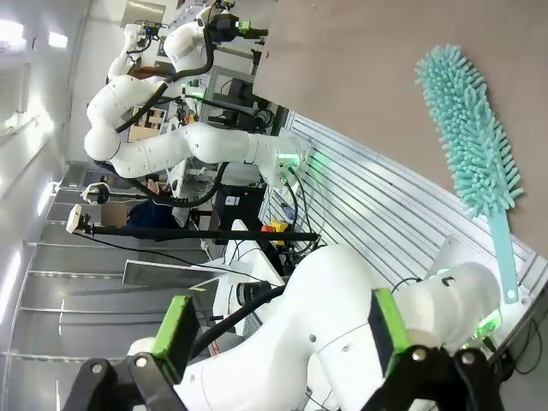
the long teal duster at (471, 138) observed depth:
0.38 m.
depth reading for pixel (13, 185):
2.96 m.
camera depth of pixel (143, 368):
0.09 m.
the long teal duster at (471, 138) distance from pixel (223, 263):
1.18 m.
farther from viewpoint pixel (454, 229) vs pixel (22, 68):
Pixel (22, 68).
depth reading for pixel (223, 199):
2.55 m.
pixel (223, 263) depth from viewpoint:
1.38 m.
pixel (32, 49) distance to camera:
2.53 m.
